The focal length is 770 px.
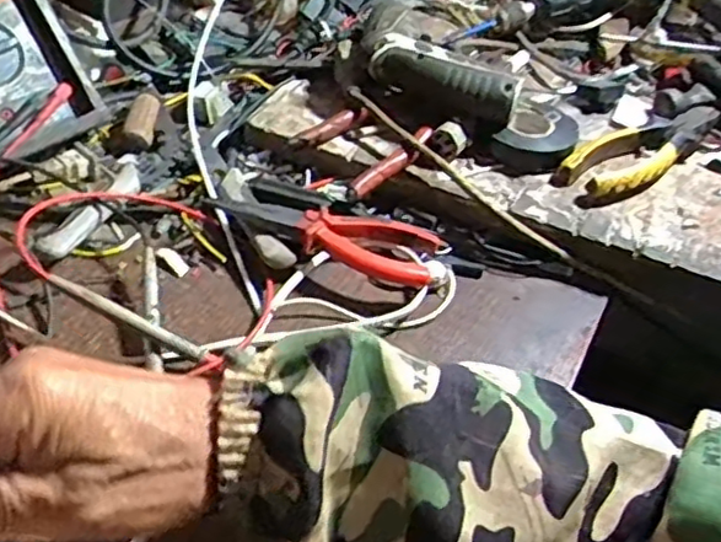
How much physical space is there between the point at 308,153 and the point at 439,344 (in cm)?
18.3

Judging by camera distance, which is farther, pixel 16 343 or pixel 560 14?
pixel 560 14

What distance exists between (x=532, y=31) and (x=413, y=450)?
0.54 metres

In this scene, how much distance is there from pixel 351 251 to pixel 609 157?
9.03 inches

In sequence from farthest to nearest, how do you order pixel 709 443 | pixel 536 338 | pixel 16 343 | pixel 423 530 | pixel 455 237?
pixel 455 237
pixel 536 338
pixel 16 343
pixel 709 443
pixel 423 530

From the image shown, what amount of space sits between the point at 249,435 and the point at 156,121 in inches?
14.37

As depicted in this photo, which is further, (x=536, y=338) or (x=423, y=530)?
(x=536, y=338)

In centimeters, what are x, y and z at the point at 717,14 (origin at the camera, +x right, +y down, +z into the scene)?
(31.2, -22.4, 66.8)

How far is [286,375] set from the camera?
0.31 meters

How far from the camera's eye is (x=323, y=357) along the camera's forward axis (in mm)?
307

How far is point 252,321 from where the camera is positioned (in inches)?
18.58

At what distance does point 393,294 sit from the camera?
0.50 m

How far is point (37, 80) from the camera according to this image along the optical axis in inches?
21.66

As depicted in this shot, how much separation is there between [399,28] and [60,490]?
44.4 cm

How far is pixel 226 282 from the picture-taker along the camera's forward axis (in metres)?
0.49

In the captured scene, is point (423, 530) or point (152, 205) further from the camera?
point (152, 205)

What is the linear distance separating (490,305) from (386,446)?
0.722 feet

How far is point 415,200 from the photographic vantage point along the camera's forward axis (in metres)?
0.55

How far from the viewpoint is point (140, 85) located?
0.65 metres

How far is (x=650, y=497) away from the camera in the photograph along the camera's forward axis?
34.1 centimetres

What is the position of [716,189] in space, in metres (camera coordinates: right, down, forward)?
(0.263, -0.060, 0.566)

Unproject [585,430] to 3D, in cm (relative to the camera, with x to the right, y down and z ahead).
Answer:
(10.1, 7.2, 34.5)

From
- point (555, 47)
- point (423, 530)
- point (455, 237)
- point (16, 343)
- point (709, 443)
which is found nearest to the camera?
point (423, 530)
